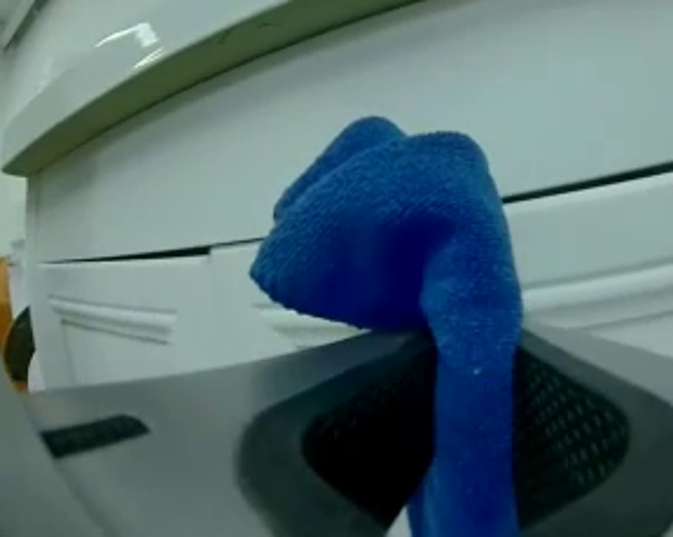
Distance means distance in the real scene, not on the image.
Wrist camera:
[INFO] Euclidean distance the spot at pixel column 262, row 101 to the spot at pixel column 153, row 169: 10.0 centimetres
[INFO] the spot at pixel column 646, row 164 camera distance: 8.5 centimetres
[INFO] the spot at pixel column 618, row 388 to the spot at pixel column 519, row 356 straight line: 2.9 centimetres
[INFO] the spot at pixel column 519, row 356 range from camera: 8.6 centimetres
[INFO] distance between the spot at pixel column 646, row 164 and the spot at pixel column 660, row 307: 5.3 centimetres
